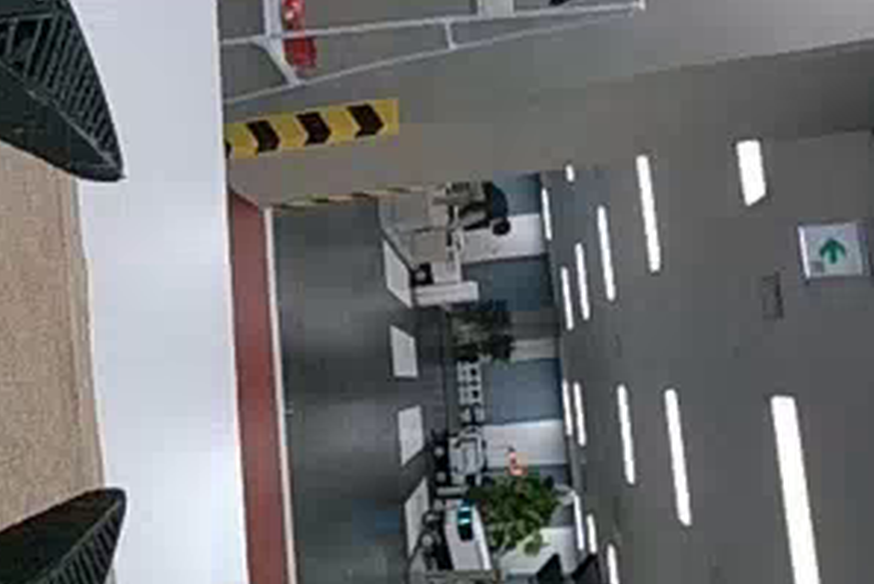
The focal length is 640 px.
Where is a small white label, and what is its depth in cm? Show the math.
Pixel: (831, 245)
Edges: (830, 223), (836, 276)
Apparent size = √((836 - 830)² + (276 - 223)²) = 53 px
Real size ≈ 22.9 cm
Depth = focal length · real size / apparent size = 640 · 22.9 / 53 = 276.5 cm
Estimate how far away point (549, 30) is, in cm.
201.5
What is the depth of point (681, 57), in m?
2.00
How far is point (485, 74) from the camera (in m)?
2.13
